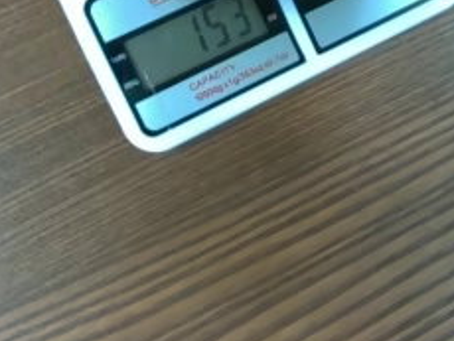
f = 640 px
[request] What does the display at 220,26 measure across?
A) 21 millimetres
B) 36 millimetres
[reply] A) 21 millimetres
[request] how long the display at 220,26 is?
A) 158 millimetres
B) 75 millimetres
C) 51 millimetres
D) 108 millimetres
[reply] C) 51 millimetres
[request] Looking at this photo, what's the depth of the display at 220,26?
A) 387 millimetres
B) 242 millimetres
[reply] B) 242 millimetres
